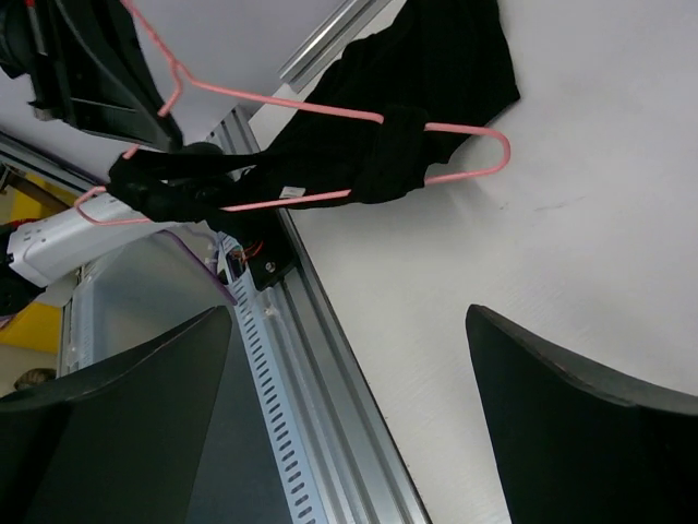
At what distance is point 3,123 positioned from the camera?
0.651m

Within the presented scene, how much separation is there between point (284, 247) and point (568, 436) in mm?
482

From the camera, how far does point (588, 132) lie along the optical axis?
37.8 centimetres

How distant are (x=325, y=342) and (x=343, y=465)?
125 mm

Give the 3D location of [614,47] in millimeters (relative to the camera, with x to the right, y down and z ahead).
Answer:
(247, -206, 394)

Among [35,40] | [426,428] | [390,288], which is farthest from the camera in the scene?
[390,288]

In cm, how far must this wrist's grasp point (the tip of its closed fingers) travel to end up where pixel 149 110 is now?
24.4

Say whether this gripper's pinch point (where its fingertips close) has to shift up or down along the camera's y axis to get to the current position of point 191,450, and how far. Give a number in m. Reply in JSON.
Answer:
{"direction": "down", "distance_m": 0.033}

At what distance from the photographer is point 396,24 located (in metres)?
0.559

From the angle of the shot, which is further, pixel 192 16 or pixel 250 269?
pixel 192 16

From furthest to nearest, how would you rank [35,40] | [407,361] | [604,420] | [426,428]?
[407,361]
[426,428]
[35,40]
[604,420]

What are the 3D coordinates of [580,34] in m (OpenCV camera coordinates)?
(0.230, -0.232, 0.419)

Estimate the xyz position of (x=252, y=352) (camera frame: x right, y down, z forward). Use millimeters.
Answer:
(-121, 104, 524)

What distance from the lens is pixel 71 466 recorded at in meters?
0.067

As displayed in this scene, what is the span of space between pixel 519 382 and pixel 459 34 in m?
0.490

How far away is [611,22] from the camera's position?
406 mm

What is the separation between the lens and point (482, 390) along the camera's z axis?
13.4 centimetres

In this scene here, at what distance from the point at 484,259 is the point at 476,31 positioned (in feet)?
0.912

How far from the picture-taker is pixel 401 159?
322mm

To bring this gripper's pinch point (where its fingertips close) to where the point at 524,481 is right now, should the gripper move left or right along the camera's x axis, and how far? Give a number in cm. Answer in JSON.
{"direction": "right", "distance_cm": 4.4}

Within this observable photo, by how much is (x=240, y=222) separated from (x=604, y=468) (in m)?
0.502

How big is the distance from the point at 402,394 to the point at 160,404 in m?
0.318

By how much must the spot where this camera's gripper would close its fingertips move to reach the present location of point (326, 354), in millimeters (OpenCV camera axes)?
(-24, 75, 307)

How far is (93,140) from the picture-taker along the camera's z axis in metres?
0.717

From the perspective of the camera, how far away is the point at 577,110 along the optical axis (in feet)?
1.286

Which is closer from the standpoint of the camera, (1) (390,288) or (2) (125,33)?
(2) (125,33)

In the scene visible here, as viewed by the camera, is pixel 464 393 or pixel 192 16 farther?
pixel 192 16
